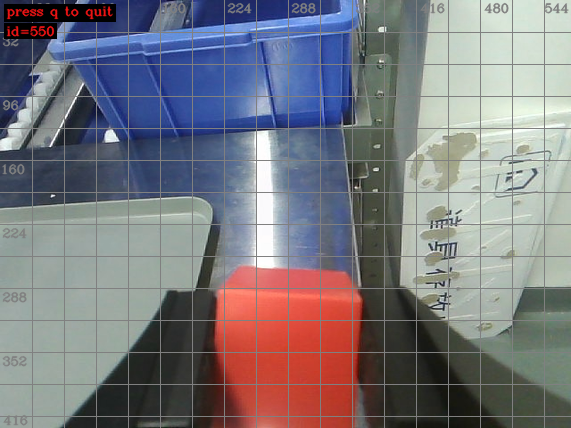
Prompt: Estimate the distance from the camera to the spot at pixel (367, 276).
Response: 98.8 cm

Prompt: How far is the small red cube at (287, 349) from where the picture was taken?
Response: 10.1 cm

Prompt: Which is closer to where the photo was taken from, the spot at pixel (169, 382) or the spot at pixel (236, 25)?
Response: the spot at pixel (169, 382)

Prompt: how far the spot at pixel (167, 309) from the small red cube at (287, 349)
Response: 2.9 cm

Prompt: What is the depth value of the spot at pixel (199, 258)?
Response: 41.5 cm

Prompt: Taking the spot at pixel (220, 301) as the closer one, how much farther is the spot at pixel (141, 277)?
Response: 30.8 cm

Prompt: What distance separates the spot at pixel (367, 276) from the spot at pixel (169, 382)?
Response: 93.9 cm

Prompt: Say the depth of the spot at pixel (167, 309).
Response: 10.4 cm

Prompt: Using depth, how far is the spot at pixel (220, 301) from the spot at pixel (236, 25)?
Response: 43.7 cm

